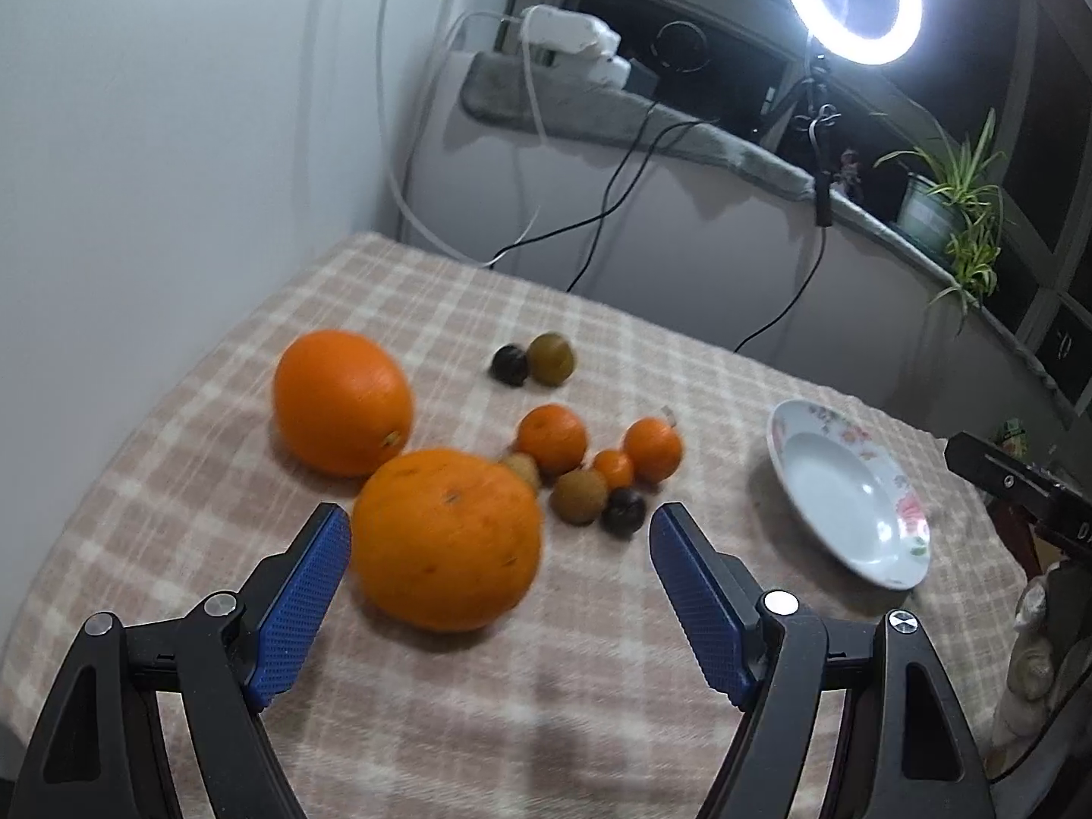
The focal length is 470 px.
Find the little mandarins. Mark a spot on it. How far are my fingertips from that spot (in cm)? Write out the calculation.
Where the fingertips would meet: at (499, 505), depth ~ 13.1 cm
Little mandarins: at (553, 439), depth ~ 23.9 cm
Forward = object depth - fingertip depth = 23.9 - 13.1 = 10.8 cm
Right of the fingertips ~ 2.7 cm
Down from the fingertips ~ -0.6 cm
Straight-line distance = sqrt(forward**2 + right**2 + down**2) = sqrt(10.8**2 + 2.7**2 + (-0.6)**2) = 11.1 cm
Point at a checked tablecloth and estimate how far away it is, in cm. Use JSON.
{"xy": [435, 715], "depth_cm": 14.0}
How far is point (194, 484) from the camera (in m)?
0.19
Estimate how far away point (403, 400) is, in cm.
20.7
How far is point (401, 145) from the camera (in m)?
0.48
